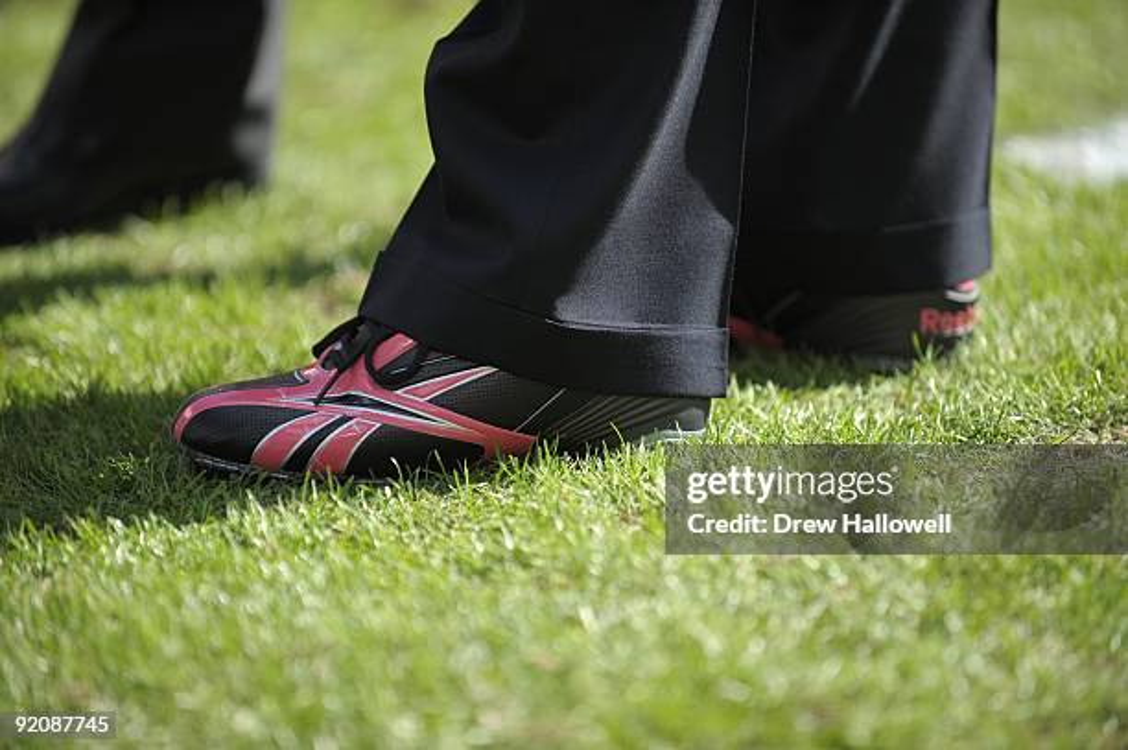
Input: Give the depth of the shoe sole at (295, 476) relative to the camera. Reply in plain English.
Output: 99.8 cm from the camera.
Input: Tell me the distance from the viewpoint to the pant cuff at (544, 338). Reply in plain English.
Output: Roughly 96.5 cm from the viewpoint.
Input: At what distance from the camera does the spot at pixel (904, 32) appear? Reply in plain English.
Output: Close to 109.3 cm.
Input: If you stretched a string from the pink and black cleat at (406, 411) straight to the spot at pixel (935, 498), how long would it be? Reply in plain English.
Output: I'd say 28.9 cm.
Input: camera to the spot at pixel (935, 498) distance pls
Reply in plain English.
Output: The depth is 94.6 cm.
